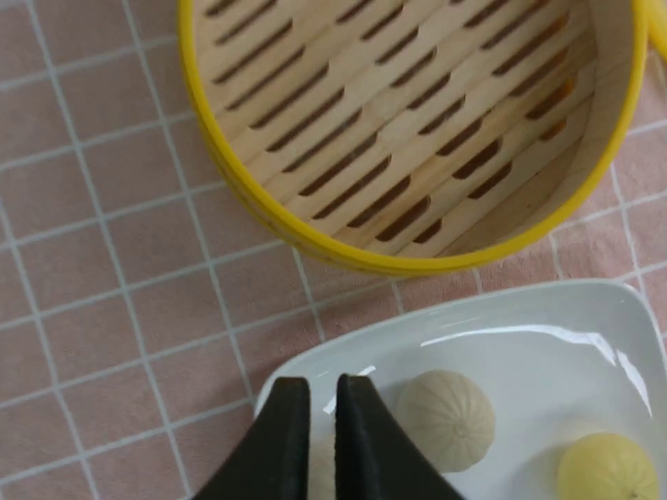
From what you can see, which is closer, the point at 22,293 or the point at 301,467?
the point at 301,467

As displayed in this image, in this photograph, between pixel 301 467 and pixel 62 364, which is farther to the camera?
pixel 62 364

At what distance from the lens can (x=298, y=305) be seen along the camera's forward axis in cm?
35.0

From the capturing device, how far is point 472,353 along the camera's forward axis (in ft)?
1.172

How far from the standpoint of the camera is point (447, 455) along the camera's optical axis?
0.318 metres

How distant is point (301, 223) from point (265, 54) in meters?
0.096

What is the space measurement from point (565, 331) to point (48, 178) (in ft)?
0.974

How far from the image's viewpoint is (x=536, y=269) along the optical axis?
0.368 m

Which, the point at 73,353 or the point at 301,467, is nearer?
the point at 301,467

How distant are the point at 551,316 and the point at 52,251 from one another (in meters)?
0.275

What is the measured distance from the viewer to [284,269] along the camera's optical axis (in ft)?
1.146

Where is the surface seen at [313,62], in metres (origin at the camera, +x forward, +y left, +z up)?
(0.323, 0.010, 0.096)

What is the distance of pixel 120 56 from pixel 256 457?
301 mm

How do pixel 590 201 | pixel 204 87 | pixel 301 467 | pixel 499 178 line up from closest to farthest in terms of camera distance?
pixel 301 467, pixel 204 87, pixel 499 178, pixel 590 201

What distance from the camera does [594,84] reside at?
0.327 meters

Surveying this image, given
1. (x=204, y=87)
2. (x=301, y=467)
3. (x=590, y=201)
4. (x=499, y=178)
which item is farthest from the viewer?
(x=590, y=201)

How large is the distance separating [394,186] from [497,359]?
0.377 ft

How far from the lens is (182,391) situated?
341mm

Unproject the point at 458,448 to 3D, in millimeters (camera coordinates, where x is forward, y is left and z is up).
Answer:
(317, -62, -99)

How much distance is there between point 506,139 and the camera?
0.336 meters

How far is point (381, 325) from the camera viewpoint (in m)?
0.338

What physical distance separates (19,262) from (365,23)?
8.75 inches

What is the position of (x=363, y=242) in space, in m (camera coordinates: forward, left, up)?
(0.332, -0.016, 0.004)
